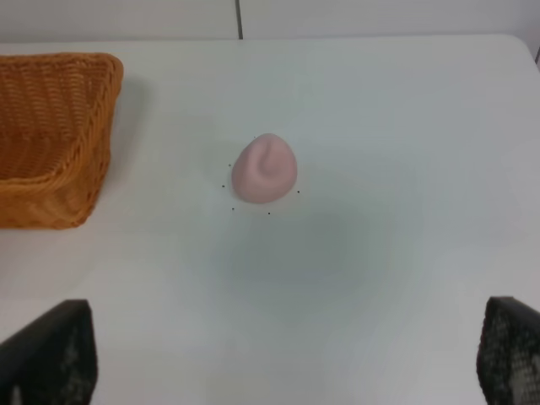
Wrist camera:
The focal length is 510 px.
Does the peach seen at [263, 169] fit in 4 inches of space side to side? Yes.
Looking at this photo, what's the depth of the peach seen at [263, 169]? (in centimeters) In this image, the depth of the peach seen at [263, 169] is roughly 48.0 centimeters.
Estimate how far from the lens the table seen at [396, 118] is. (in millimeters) The table seen at [396, 118] appears at a camera distance of 578 millimeters.
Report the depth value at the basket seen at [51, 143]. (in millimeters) The range from the camera to the basket seen at [51, 143] is 563 millimeters.
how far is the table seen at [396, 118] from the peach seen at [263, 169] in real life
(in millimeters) As the crow flies, the peach seen at [263, 169] to the table seen at [396, 118] is 188 millimeters.
